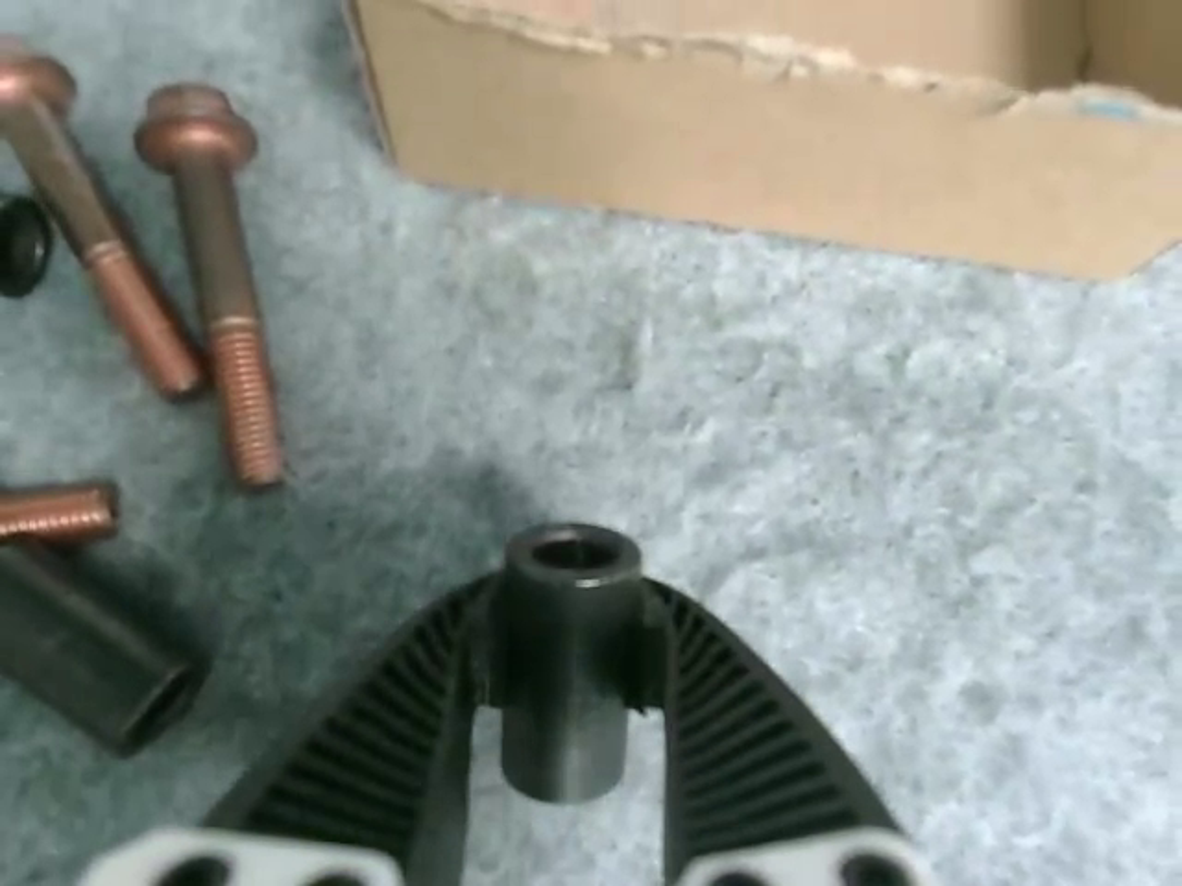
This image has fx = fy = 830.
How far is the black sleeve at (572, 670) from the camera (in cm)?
11.4
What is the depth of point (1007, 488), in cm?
15.4
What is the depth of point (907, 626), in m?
0.14
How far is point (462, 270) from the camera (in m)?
0.16
